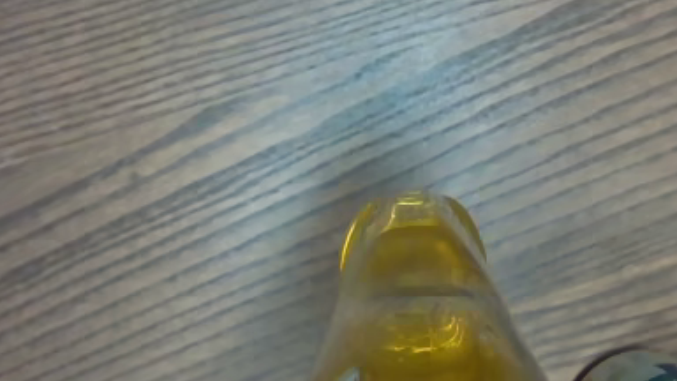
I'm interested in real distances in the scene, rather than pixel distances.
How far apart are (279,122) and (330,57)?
3.5 cm

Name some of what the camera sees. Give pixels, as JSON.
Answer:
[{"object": "bottle", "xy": [415, 341]}]

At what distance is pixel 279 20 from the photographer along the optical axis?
0.247 m

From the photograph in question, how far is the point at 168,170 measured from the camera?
25.2 centimetres

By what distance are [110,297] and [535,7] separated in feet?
0.713

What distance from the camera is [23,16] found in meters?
0.255

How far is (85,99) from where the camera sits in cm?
25.4

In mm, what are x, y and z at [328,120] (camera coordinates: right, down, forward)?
(-3, -29, 246)

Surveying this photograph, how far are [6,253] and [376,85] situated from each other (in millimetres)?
168

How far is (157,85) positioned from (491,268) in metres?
0.159

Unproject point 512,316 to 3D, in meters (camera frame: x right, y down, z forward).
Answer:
(0.076, 0.055, 0.241)

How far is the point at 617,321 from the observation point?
0.781ft

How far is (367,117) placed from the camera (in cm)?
24.5

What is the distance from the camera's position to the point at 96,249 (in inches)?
10.01

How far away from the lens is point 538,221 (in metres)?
0.240
